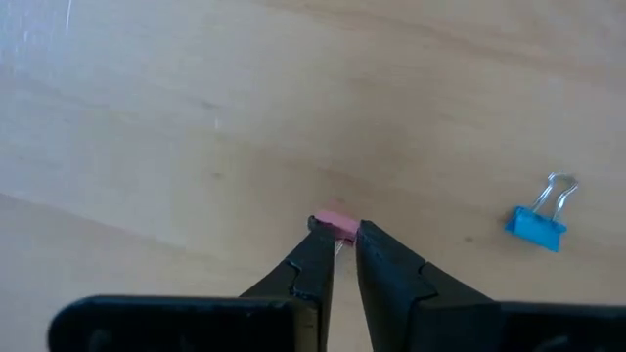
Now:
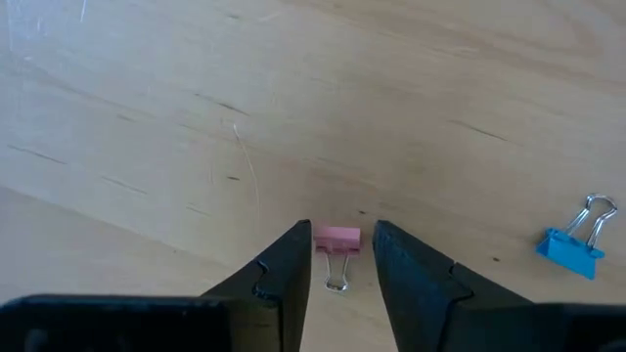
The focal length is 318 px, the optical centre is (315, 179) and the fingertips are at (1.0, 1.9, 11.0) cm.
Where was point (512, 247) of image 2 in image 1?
[484, 226]
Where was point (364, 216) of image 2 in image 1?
[352, 205]
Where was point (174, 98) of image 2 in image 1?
[168, 104]
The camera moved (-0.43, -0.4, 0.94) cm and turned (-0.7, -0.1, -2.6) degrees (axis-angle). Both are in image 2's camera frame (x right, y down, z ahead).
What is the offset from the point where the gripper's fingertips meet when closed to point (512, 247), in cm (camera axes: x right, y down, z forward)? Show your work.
In image 1: (484, 226)
Lens distortion: small
Without the rotation = (484, 226) rotated by (0.7, 0.1, 2.6) degrees = (482, 230)
Disparity in x = 482 - 512 = -30 px
Pixels from centre = 482 - 315 = 167 px
Depth = (focal length · move right - pixels from centre · move ahead) / disparity = (318 · (-0.43) - 167 · 0.94) / (-30) = (-136.74 - 156.98) / (-30) = -293.72 / (-30) = 9.8 cm
Right of the camera = (x - centre x) · depth / focal length = (512 - 315) · 9.8 / 318 = 6.1 cm
Down from the camera = (y - centre y) · depth / focal length = (247 - 179) · 9.8 / 318 = 2.1 cm
Offset = (right, down, depth) - fingertips = (6.1, 2.1, 9.8) - (1.0, 1.9, 11.0) = (5.1, 0.2, -1.2) cm
Between the fingers? no
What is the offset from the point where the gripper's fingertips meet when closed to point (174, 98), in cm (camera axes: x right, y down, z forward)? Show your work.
In image 1: (168, 104)
Lens distortion: small
Without the rotation = (168, 104) rotated by (0.7, 0.1, 2.6) degrees = (172, 93)
Disparity in y = 93 - 98 = -5 px, too small to triangulate
Estimated depth ≈ 10.6 cm
Right of the camera = (x - centre x) · depth / focal length = (174 - 315) · 10.6 / 318 = -4.7 cm
Down from the camera = (y - centre y) · depth / focal length = (98 - 179) · 10.6 / 318 = -2.7 cm
Offset = (right, down, depth) - fingertips = (-4.7, -2.7, 10.6) - (1.0, 1.9, 11.0) = (-5.7, -4.6, -0.4) cm
Between the fingers? no
